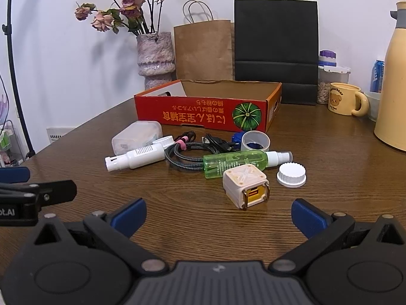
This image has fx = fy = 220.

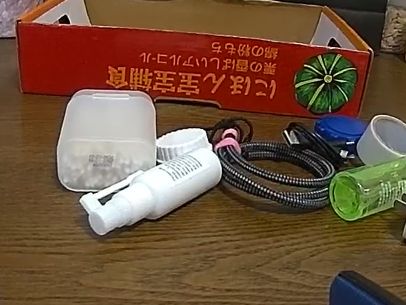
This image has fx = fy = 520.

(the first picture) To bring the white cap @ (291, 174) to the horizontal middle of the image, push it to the left.
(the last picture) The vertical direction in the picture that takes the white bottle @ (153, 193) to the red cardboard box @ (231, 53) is up.
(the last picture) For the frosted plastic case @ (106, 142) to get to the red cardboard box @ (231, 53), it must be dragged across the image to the right.
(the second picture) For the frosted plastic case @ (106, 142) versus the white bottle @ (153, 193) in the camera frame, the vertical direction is up.
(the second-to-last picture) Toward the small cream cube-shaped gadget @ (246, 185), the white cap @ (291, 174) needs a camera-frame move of 6.5 centimeters to the left, 0.5 centimeters down and 4.3 centimeters back.
